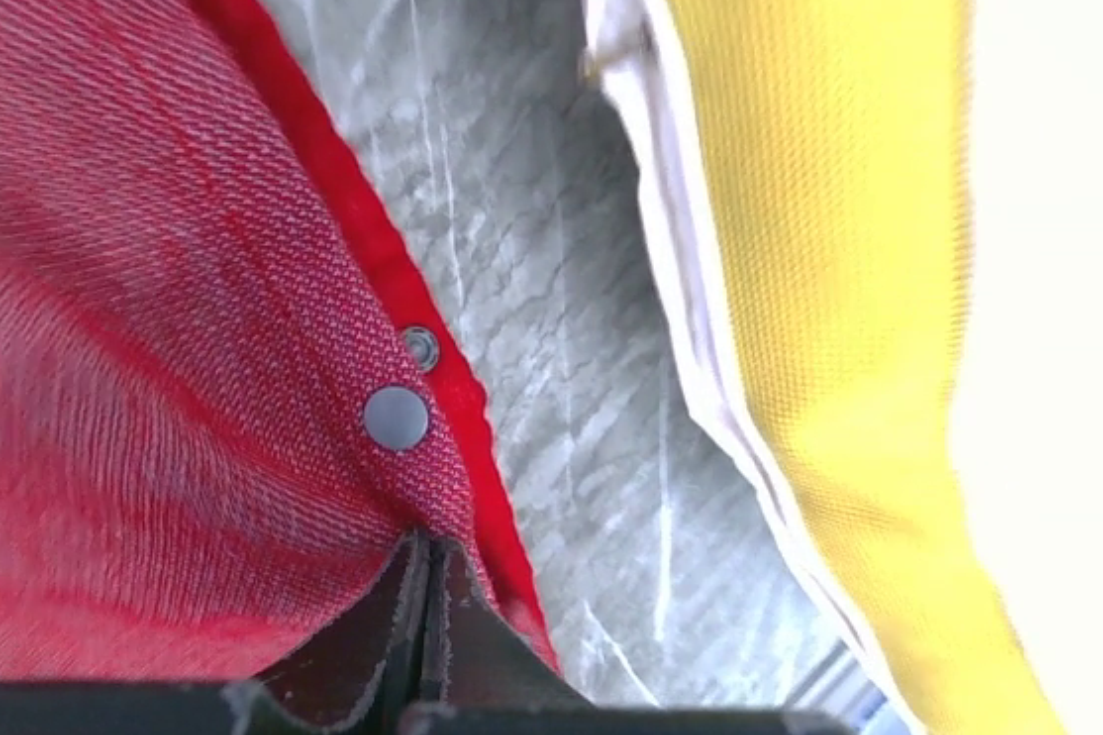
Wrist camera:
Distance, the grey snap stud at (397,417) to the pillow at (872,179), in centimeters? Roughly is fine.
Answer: 9 centimeters
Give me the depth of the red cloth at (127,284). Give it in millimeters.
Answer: 149 millimeters
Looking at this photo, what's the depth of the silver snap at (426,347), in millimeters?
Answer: 172 millimeters
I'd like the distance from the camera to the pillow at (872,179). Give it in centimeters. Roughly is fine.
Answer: 11 centimeters
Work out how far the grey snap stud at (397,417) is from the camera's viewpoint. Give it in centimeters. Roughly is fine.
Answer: 15 centimeters
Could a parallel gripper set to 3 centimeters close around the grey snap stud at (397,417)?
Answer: yes
